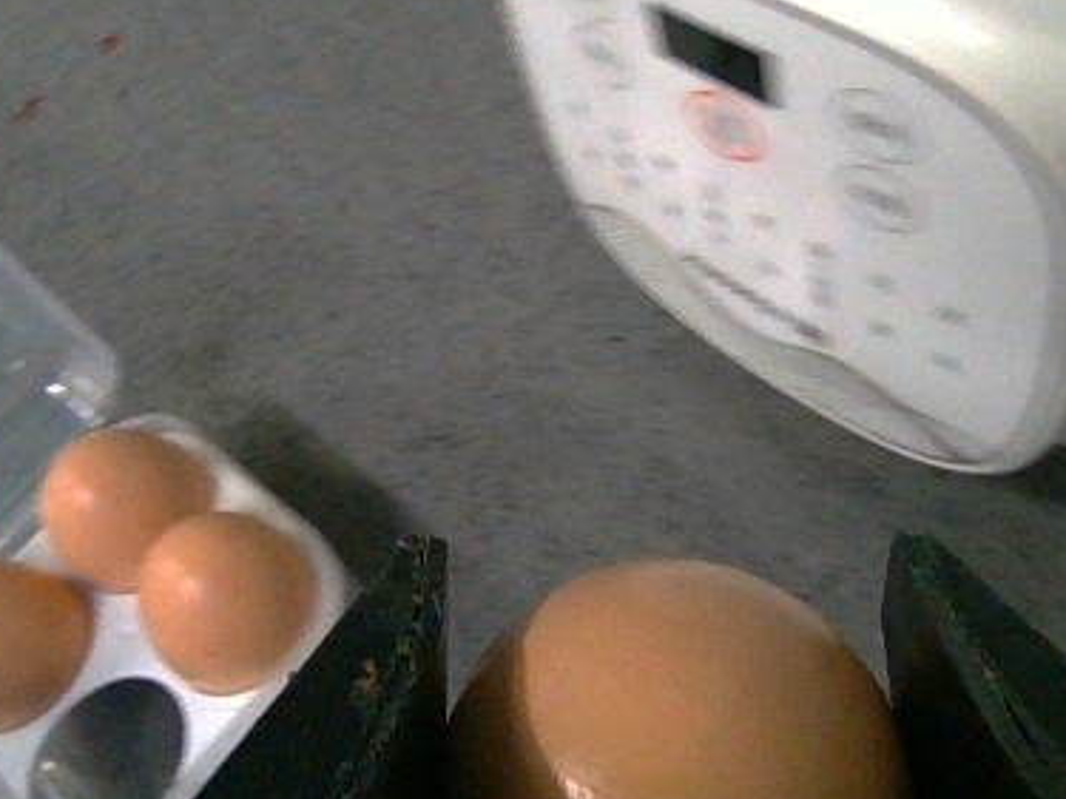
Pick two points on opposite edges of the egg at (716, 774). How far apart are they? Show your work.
True size ≈ 3.5 cm
Edges: (447, 774), (905, 774)
Size in the image = 905 - 447 = 458 px
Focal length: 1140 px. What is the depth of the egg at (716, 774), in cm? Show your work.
Depth = focal length · true size / size in the image = 1140 · 3.5 / 458 = 8.7 cm
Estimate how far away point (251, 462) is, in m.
0.354
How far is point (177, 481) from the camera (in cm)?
29.9
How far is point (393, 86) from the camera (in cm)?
44.3
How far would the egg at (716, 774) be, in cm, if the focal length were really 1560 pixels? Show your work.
Depth = focal length · true size / size in the image = 1560 · 3.5 / 458 = 11.9 cm
